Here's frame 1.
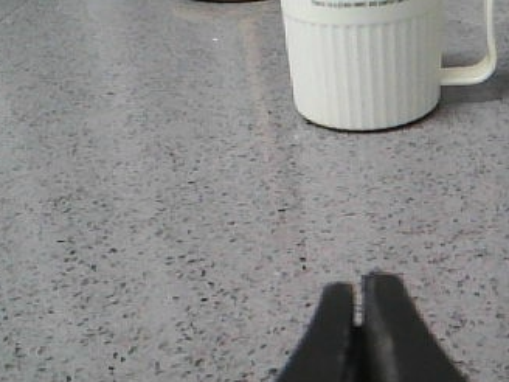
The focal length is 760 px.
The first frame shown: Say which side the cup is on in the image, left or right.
Right.
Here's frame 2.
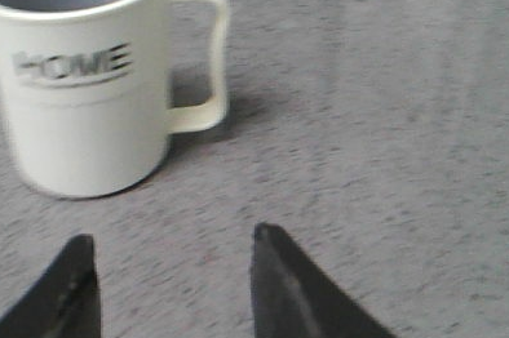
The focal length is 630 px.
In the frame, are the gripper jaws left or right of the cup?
Right.
